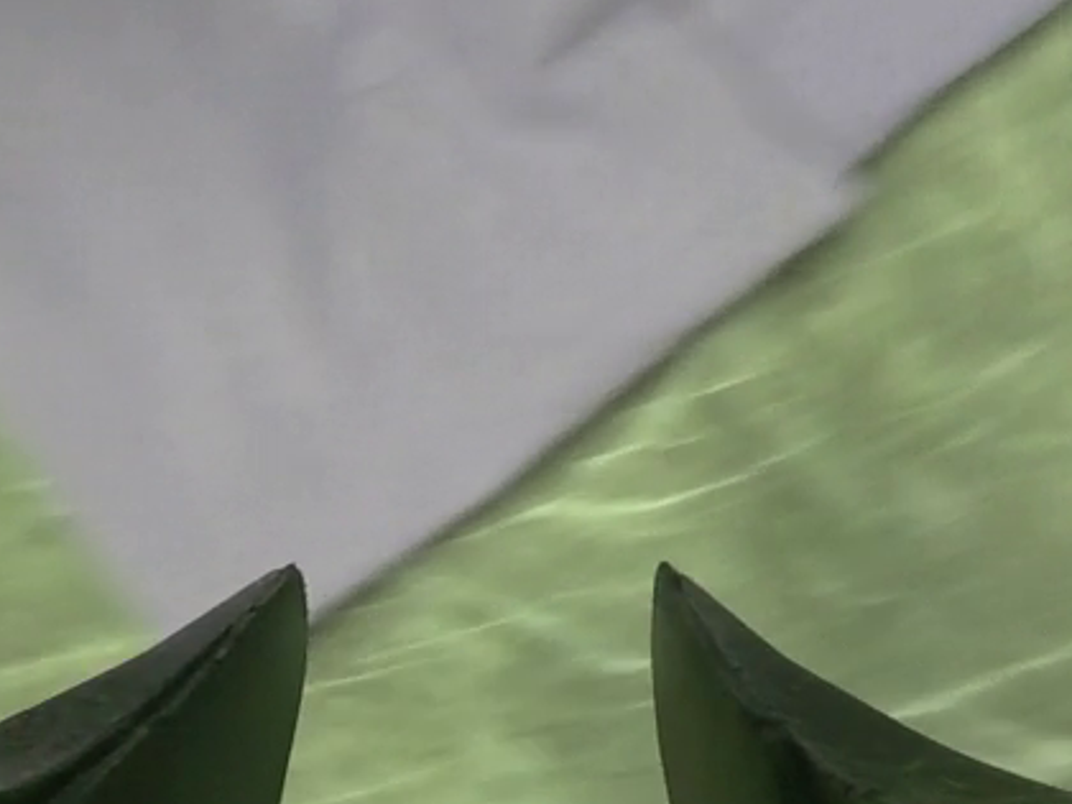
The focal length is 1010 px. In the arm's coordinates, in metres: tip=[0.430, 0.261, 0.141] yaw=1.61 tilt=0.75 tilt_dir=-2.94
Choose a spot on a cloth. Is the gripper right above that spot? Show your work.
Cloth: at (294, 182)
Where the gripper would land: (567, 475)
Error right in the picture ~ -0.073 m
Error up in the picture ~ 0.079 m
Picture right, in the arm's axes = (cos(yaw), sin(yaw)) = (cos(1.61), sin(1.61)) = (-0.039, 0.999)
Picture up, in the arm's axes = (-sin(yaw), cos(yaw)) = (-0.999, -0.039)
Move = error right * picture right + error up * picture up = -0.073 * (-0.039, 0.999) + 0.079 * (-0.999, -0.039) = (-0.076, -0.076) m
Goal = tip + move = (0.430, 0.261) + (-0.076, -0.076) = (0.354, 0.185) m
Distance to move = sqrt((-0.076)**2 + (-0.076)**2) = 0.107 m
Lined up (within 0.02 m)? 0.107 >= 0.02, so no
